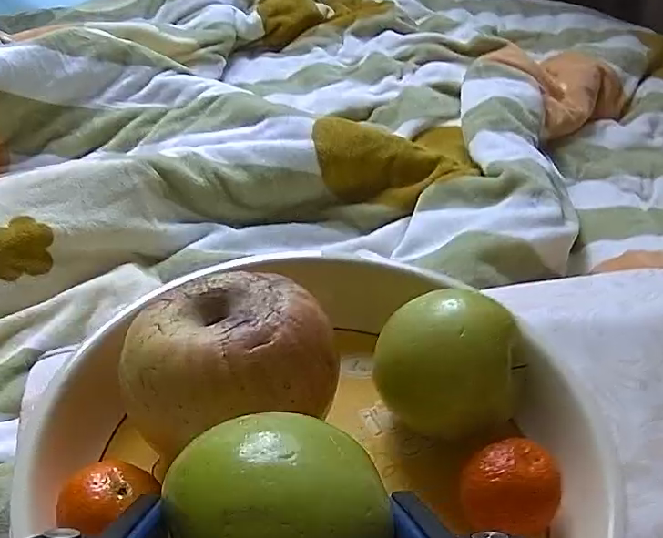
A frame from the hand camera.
depth check: the smaller green apple seen at <446, 360> beyond the large green apple seen at <278, 525>? Answer: yes
If I drew a straight line from the cream bowl seen at <587, 448> to the smaller green apple seen at <446, 360>, how long would it be? Answer: 5.7 centimetres
How far into the scene is the rumpled striped floral quilt seen at <5, 156>, counting from the camera? Answer: 68.4 centimetres
Find the real distance, not the image one, between the rumpled striped floral quilt seen at <5, 156> and the large green apple seen at <278, 525>. Answer: 69.0 centimetres
What's the range from the camera to the wrinkled brownish apple seen at <228, 360>? Answer: 19.1 centimetres
Which has the larger distance to the camera, the cream bowl seen at <587, 448> or point <114, 74>? Answer: point <114, 74>
closer to camera: point <133, 269> or point <469, 275>? Answer: point <469, 275>
